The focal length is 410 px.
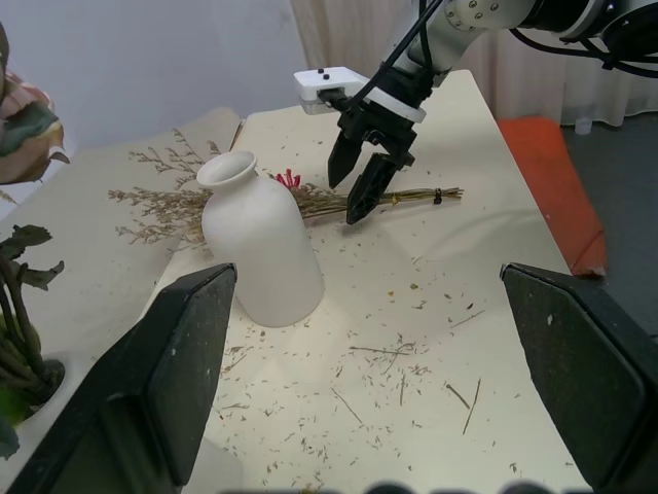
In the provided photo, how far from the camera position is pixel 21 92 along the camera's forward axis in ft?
0.399

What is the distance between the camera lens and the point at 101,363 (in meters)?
0.063

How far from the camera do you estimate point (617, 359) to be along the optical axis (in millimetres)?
63

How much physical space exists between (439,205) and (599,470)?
0.365 m

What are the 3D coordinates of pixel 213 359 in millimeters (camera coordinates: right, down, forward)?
(-25, 23, 87)

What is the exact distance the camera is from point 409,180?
1.525 ft

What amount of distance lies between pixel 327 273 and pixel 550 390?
0.302 meters

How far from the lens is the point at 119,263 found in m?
0.479

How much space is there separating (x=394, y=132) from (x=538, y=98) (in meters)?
1.221

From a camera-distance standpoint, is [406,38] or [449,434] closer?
[449,434]

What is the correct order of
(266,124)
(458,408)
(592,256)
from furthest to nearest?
(592,256) > (266,124) > (458,408)

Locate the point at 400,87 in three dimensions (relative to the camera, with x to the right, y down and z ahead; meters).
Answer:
(0.062, -0.139, 0.344)

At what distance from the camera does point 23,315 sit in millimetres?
153

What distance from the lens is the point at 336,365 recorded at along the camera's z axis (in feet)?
0.991

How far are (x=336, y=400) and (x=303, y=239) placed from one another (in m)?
0.123

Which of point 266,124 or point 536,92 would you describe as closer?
point 266,124

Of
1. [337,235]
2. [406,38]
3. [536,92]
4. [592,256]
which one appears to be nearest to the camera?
[406,38]

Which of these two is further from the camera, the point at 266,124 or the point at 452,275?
the point at 266,124

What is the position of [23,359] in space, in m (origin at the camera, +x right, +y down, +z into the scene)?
(-0.117, 0.042, 0.155)

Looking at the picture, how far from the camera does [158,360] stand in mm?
63

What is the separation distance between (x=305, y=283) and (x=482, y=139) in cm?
31.1

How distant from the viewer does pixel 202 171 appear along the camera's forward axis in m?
0.291

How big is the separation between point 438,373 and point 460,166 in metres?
0.270
